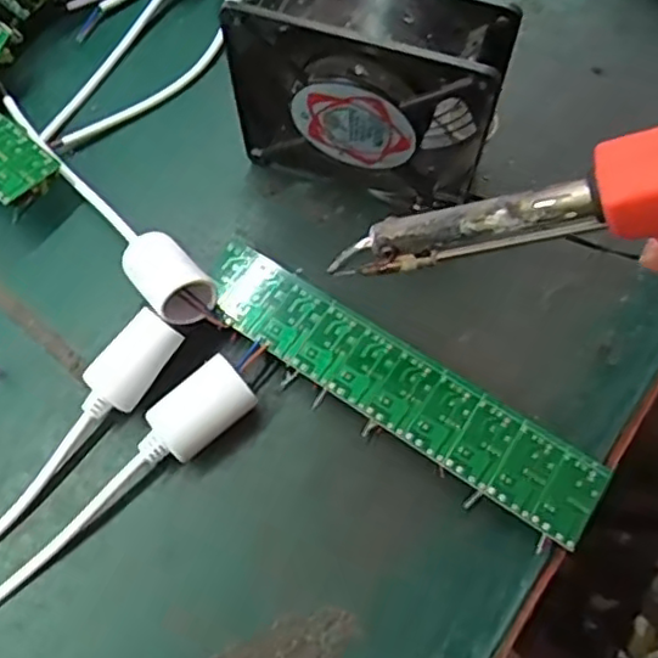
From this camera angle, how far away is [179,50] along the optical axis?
455mm

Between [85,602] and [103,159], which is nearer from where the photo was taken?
[85,602]

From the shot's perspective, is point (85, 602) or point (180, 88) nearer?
point (85, 602)

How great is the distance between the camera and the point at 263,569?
33.6 centimetres

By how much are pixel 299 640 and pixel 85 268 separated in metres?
0.204

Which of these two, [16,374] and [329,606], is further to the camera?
[16,374]

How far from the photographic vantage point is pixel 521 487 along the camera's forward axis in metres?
0.328

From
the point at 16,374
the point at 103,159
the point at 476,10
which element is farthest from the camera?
the point at 103,159

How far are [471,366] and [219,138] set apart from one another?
7.24 inches

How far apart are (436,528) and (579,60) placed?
0.274 m

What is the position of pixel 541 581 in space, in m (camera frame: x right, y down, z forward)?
(0.090, 0.106, 0.330)

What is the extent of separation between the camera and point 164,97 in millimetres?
412

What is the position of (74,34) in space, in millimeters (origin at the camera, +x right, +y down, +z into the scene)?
(-155, -179, 438)

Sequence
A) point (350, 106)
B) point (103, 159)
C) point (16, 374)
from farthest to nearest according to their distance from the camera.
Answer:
point (103, 159) → point (16, 374) → point (350, 106)

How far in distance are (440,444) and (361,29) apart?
0.179 metres

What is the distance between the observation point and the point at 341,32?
288 mm

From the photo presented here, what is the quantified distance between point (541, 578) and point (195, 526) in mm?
151

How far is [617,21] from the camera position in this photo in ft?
1.398

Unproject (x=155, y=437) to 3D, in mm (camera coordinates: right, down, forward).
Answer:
(-77, 47, 334)

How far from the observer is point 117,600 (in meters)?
0.331

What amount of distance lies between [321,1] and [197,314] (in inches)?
5.94

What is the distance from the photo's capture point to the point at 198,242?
39.1cm

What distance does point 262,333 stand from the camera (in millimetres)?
356
